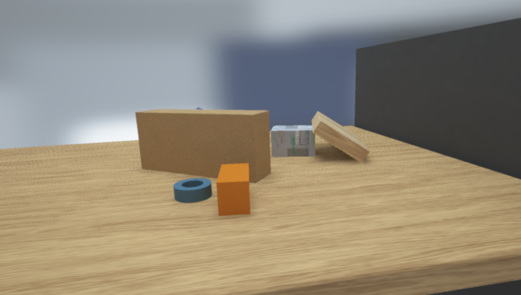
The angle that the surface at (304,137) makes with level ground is 90°.
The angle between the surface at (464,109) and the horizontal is 90°.
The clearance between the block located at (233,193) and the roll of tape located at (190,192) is 0.6 inches.
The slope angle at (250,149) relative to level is 90°.
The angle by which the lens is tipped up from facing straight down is 78°.
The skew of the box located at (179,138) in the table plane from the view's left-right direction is 27°.
